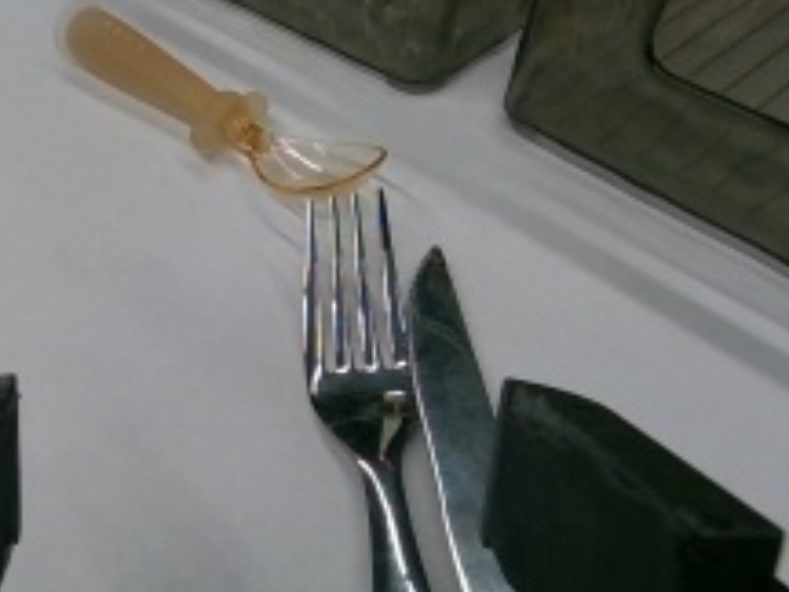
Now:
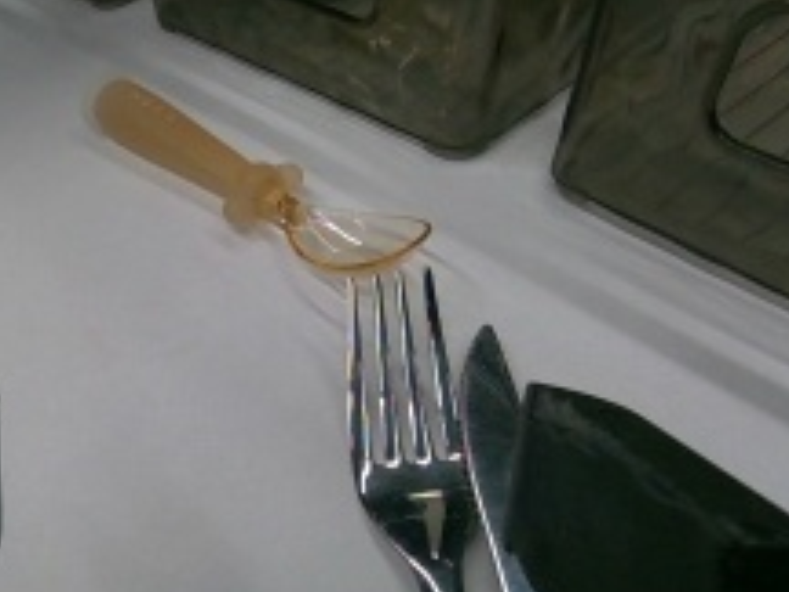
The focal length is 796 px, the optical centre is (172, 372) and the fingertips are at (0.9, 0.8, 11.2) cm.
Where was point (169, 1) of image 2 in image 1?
out of view
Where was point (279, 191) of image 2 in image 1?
[244, 119]
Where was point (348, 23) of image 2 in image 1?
out of view
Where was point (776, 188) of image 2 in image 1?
[709, 122]
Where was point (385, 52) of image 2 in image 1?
out of view
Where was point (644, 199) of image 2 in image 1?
[588, 133]
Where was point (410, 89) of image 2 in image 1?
[376, 24]
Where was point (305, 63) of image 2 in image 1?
out of view
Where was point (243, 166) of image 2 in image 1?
[210, 94]
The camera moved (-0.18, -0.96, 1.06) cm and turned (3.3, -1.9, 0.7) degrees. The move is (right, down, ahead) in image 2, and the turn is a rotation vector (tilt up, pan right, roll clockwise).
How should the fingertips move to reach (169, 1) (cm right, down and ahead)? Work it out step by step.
Same point in image 1: out of view, so can't triangulate
Estimated depth ≈ 29.4 cm
Right of the camera = (x - centre x) · depth / focal length = (169 - 172) · 29.4 / 796 = -0.1 cm
Down from the camera = (y - centre y) · depth / focal length = (1 - 372) · 29.4 / 796 = -13.7 cm
Offset = (right, down, depth) - fingertips = (-0.1, -13.7, 29.4) - (0.9, 0.8, 11.2) = (-1.0, -14.5, 18.2) cm
Between the fingers? no
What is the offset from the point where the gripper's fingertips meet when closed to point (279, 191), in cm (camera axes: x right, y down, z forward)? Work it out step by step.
Same point in image 1: (244, 119)
Lens distortion: small
Without the rotation = (244, 119) rotated by (-3.3, 1.9, -0.7) degrees = (267, 167)
Shift in y = 167 - 191 = -24 px
Pixels from centre = 167 - 372 = -205 px
Depth = (focal length · move down - pixels from centre · move ahead) / shift = (796 · (-0.96) - (-205) · 1.06) / (-24) = (-764.16 - (-217.3)) / (-24) = -546.86 / (-24) = 22.8 cm
Right of the camera = (x - centre x) · depth / focal length = (279 - 172) · 22.8 / 796 = 3.1 cm
Down from the camera = (y - centre y) · depth / focal length = (191 - 372) · 22.8 / 796 = -5.2 cm
Offset = (right, down, depth) - fingertips = (3.1, -5.2, 22.8) - (0.9, 0.8, 11.2) = (2.2, -6.0, 11.6) cm
Between the fingers? no
